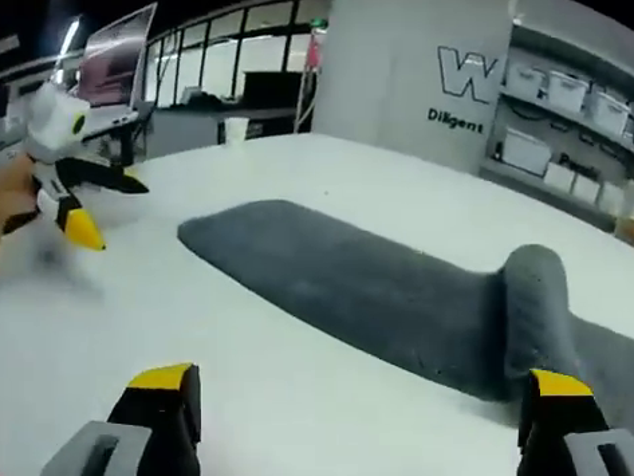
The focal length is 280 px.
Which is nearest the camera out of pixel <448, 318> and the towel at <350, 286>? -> pixel <448, 318>
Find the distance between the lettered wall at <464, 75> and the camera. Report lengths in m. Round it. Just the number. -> 1.98
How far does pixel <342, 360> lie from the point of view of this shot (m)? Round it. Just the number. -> 0.20
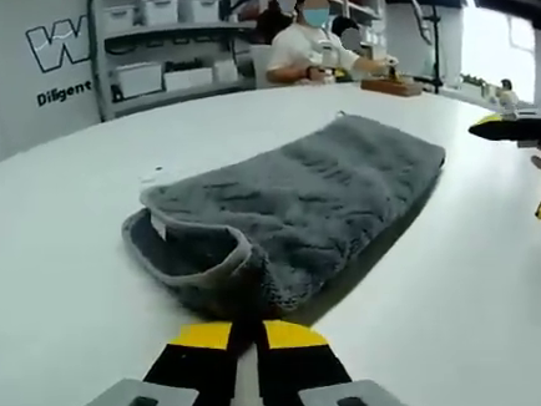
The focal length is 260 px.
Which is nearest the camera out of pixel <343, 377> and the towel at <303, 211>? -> pixel <343, 377>
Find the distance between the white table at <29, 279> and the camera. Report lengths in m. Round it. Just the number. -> 0.14
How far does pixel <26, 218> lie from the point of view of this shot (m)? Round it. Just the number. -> 0.22
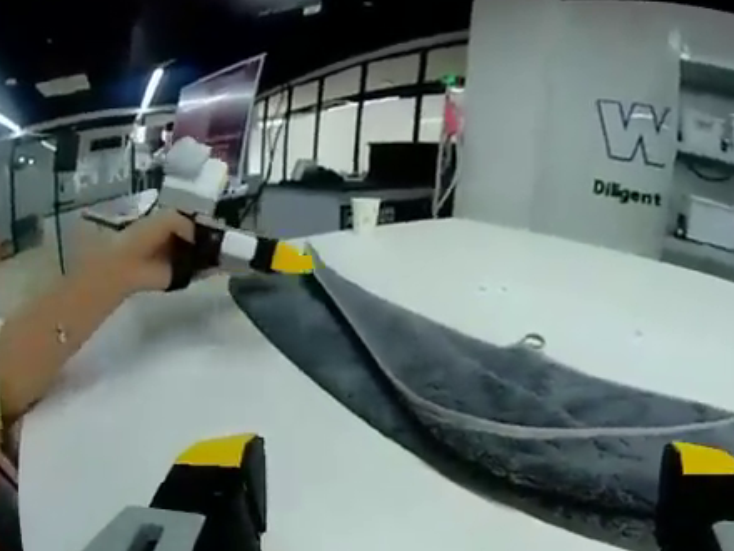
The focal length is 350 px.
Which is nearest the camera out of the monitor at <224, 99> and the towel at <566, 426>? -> towel
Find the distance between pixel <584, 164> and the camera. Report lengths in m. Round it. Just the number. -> 2.15
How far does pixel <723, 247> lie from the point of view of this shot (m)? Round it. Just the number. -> 1.26
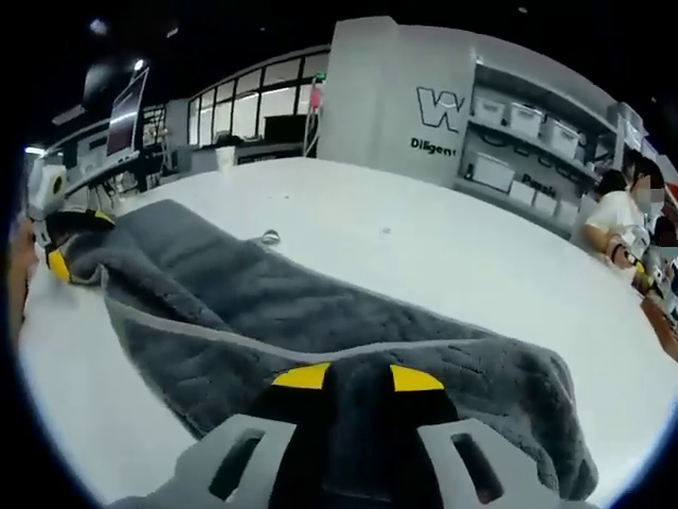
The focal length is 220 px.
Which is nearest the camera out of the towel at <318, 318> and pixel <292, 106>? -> towel at <318, 318>
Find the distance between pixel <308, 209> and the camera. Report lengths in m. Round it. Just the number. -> 0.36
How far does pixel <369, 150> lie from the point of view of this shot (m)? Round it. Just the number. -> 2.35
